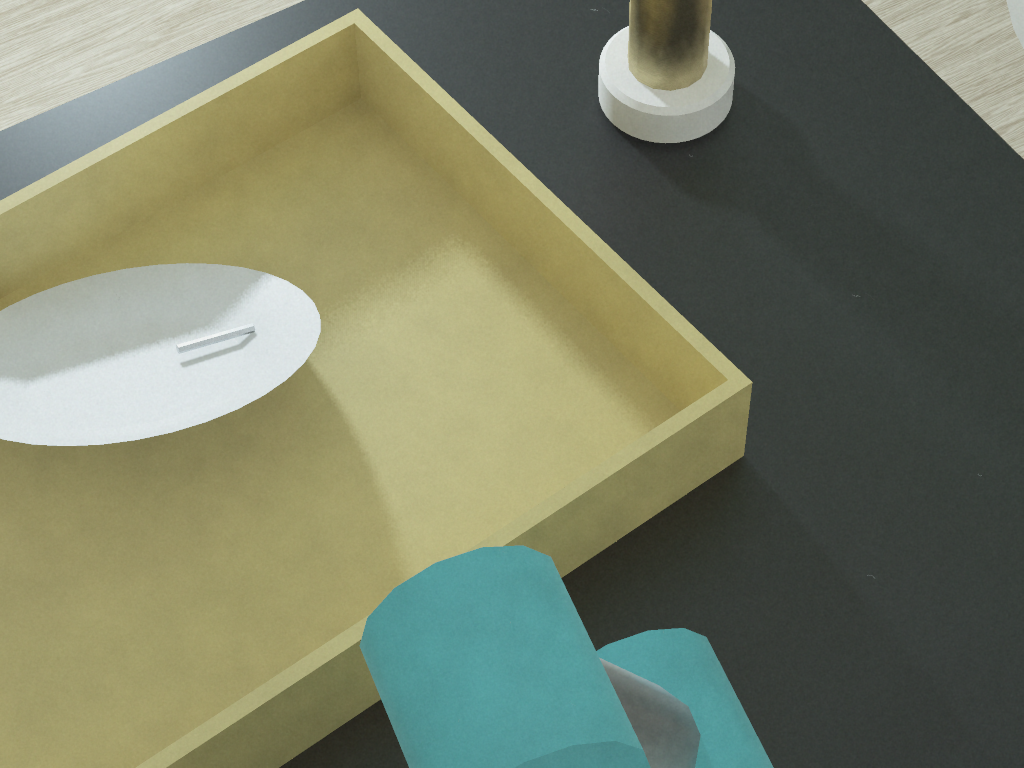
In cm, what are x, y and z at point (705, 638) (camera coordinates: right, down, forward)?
(9.8, 12.9, 119.1)

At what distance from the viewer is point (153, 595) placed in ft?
4.545

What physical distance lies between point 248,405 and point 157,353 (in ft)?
0.213

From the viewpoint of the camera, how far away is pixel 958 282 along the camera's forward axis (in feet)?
5.002

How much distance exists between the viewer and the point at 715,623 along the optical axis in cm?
137.3

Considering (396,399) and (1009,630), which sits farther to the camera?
(396,399)

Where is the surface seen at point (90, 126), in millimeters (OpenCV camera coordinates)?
(-290, -177, 1617)

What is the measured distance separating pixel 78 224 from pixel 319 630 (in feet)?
1.104

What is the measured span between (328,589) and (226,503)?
89 mm

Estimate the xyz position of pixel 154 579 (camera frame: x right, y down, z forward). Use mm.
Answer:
(-212, 116, 1392)

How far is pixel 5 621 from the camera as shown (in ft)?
4.514

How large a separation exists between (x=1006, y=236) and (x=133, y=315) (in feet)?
1.878

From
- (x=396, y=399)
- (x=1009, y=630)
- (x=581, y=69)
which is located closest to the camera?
(x=1009, y=630)

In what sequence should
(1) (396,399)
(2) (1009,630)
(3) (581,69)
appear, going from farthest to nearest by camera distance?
(3) (581,69) > (1) (396,399) > (2) (1009,630)

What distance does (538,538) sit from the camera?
1340 mm

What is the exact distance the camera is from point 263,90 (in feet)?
5.098

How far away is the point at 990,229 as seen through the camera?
1552 mm

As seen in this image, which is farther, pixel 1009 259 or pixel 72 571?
pixel 1009 259

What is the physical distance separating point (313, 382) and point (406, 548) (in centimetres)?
13.9

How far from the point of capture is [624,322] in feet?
4.798

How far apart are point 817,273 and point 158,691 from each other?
1.662 ft

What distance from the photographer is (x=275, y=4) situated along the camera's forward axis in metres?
2.691
